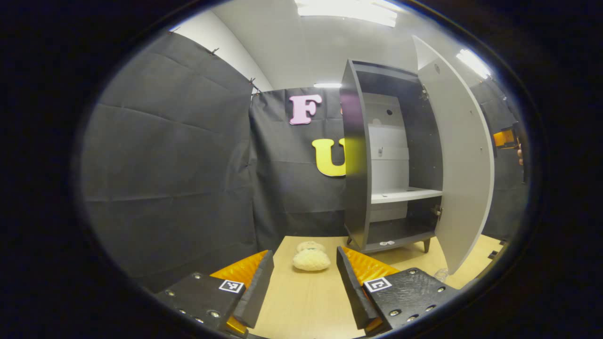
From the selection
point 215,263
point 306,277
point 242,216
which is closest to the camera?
point 306,277

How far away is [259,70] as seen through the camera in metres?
2.259

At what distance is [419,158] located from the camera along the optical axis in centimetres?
60.4

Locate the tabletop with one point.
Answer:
[301, 301]

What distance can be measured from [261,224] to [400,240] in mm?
937

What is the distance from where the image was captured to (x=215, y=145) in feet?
2.625

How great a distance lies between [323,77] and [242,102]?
8.049 ft

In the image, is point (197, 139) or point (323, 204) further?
point (323, 204)

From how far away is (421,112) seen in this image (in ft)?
1.704

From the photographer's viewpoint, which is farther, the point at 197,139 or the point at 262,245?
the point at 262,245

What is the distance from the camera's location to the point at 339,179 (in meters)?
1.046

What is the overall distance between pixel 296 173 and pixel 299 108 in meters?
0.683

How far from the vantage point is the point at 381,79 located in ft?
1.746

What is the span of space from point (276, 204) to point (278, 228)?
8.31 inches

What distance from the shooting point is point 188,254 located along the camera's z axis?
46.7 cm

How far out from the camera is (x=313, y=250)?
0.540 meters

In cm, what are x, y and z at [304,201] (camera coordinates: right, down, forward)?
(2.3, 24.7, 104.3)

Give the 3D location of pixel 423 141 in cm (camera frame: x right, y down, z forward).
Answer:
(61.5, -16.2, 55.5)
